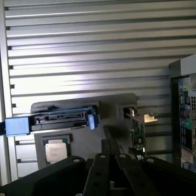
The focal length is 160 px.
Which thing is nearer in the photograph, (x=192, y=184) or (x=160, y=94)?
(x=192, y=184)

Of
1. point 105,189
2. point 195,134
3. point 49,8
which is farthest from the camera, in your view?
point 49,8

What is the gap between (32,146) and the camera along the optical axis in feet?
1.104

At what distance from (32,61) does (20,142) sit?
0.572ft

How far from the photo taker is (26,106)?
0.335 m

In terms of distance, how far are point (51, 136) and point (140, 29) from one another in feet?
0.934

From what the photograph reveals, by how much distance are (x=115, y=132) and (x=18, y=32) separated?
0.290 meters

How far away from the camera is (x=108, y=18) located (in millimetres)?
330

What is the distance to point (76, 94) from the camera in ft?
1.101

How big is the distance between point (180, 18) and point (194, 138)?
241mm

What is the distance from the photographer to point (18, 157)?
33.8 cm

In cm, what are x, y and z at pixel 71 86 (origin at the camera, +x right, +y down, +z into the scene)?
(-5.6, -2.4, 33.5)

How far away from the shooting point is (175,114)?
32.3 centimetres

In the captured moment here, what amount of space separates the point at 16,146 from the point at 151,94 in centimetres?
30.7

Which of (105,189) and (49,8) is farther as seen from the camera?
(49,8)

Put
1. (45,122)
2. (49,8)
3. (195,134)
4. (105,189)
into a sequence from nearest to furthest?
1. (105,189)
2. (45,122)
3. (195,134)
4. (49,8)

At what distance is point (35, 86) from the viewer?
33.4cm

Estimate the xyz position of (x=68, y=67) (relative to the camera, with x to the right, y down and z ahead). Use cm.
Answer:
(-6.1, -6.3, 33.3)

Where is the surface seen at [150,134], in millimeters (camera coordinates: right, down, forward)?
(111, 77, 340)

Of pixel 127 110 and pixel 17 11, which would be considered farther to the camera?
pixel 17 11

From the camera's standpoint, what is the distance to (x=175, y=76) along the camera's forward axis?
0.988 ft

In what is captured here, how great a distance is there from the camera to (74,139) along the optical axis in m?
0.331

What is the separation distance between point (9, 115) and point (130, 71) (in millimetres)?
271
